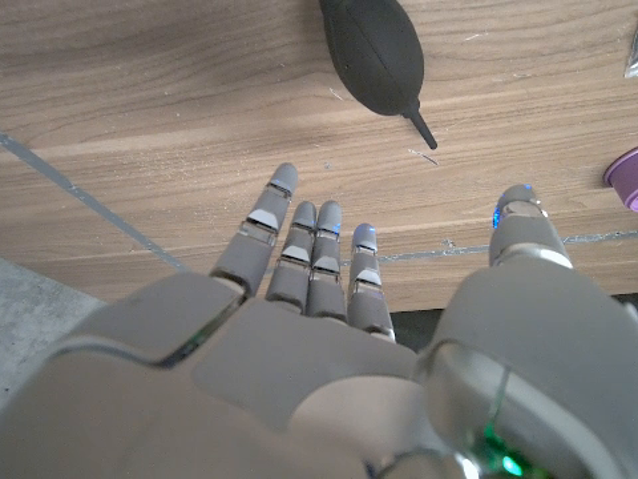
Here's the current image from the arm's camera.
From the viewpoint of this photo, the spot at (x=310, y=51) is 21 cm away.
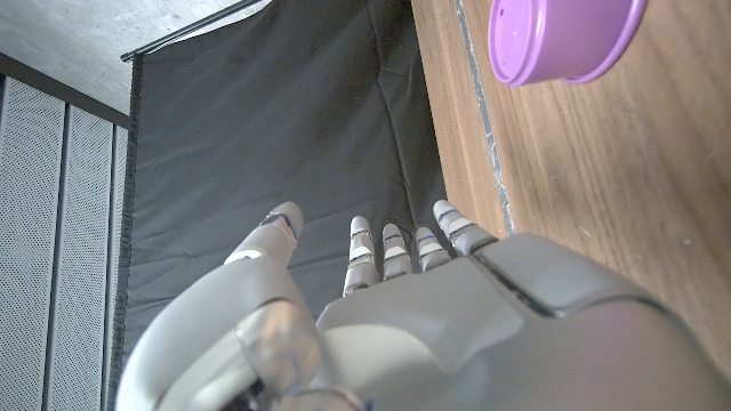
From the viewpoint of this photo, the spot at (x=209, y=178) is 67 cm away.
